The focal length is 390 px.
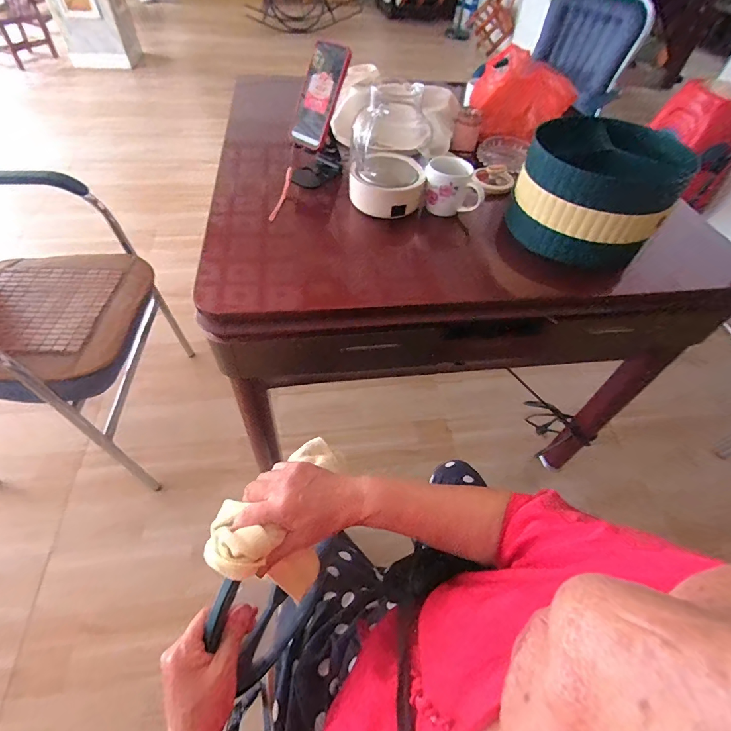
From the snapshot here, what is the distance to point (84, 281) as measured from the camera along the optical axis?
0.977 m

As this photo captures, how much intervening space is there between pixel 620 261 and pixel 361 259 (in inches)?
18.12

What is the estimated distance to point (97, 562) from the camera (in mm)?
989

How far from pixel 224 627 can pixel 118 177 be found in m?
2.547

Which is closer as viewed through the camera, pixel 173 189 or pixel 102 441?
pixel 102 441

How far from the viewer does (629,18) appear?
1563 millimetres

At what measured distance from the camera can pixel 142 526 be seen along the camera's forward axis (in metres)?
1.064

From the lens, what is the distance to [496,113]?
897 mm

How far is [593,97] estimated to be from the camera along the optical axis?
184.6cm

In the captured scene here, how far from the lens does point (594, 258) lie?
2.049 feet

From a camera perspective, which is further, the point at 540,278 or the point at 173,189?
the point at 173,189

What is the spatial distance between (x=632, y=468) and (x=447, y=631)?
1245 millimetres

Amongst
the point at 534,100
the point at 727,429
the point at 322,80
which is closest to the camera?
the point at 322,80

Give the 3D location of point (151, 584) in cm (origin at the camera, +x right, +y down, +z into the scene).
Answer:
(-55.6, 57.1, 100.6)

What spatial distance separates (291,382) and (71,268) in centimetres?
75.1

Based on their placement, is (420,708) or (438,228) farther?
(438,228)

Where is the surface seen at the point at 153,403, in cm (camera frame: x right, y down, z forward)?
(-68.4, 12.3, 124.7)

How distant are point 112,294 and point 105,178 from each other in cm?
163.7

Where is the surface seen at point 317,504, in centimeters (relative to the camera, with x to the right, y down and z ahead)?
(-4.8, 14.0, 38.9)

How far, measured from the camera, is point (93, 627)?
916 mm

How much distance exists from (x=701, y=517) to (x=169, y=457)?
1.641m

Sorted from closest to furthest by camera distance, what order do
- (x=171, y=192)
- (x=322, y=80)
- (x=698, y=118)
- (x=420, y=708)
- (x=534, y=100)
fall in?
(x=420, y=708) → (x=322, y=80) → (x=534, y=100) → (x=698, y=118) → (x=171, y=192)

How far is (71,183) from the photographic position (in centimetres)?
93.5
